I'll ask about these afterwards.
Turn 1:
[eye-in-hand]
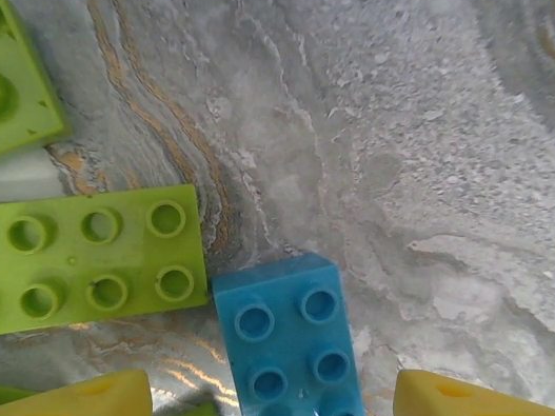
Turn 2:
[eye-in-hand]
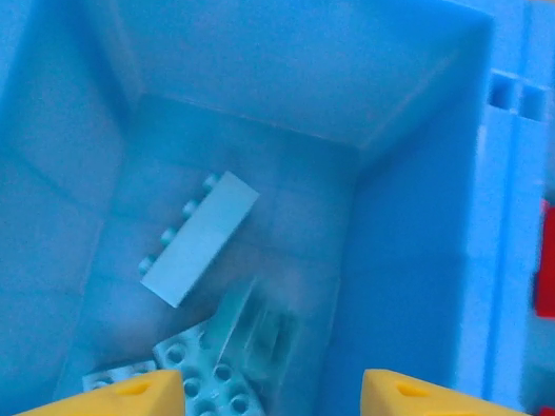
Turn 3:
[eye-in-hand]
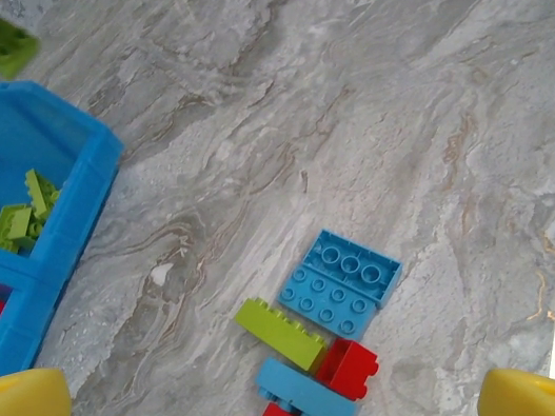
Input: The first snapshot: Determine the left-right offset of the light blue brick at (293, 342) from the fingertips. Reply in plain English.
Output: For the fingers to line up with the light blue brick at (293, 342), the hand should shift 0.5 cm to the right.
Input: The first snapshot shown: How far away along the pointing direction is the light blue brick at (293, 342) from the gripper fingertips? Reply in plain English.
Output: The approach-axis offset between the TCP and the light blue brick at (293, 342) is 1.2 cm.
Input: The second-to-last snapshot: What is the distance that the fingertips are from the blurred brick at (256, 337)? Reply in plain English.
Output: Measured from the fingertips, the blurred brick at (256, 337) is 11.6 cm away.
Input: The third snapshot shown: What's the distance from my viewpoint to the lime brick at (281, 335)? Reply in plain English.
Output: The lime brick at (281, 335) lies at roughly 27.5 cm from the camera.
